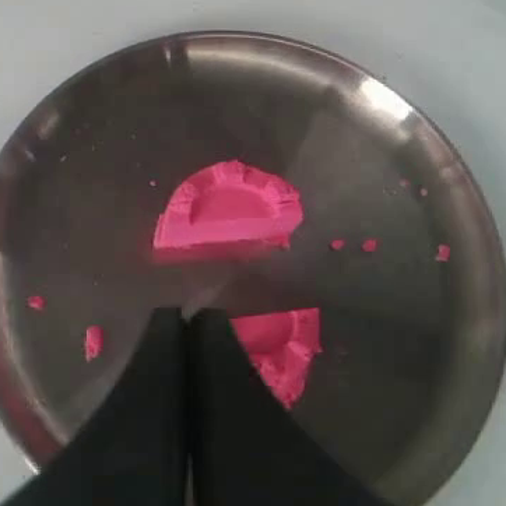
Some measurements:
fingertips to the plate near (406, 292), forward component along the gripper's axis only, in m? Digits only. 0.201
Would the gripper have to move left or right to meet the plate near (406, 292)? right
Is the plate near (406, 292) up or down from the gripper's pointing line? down
